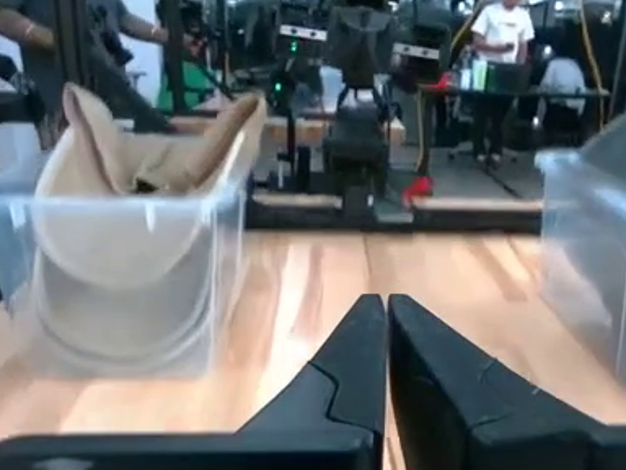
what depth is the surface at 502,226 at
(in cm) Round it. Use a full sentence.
By my estimate, the surface at 502,226 is 75 centimeters from the camera.
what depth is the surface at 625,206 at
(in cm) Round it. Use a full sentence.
By my estimate, the surface at 625,206 is 38 centimeters from the camera.
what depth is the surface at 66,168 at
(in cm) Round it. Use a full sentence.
By my estimate, the surface at 66,168 is 44 centimeters from the camera.
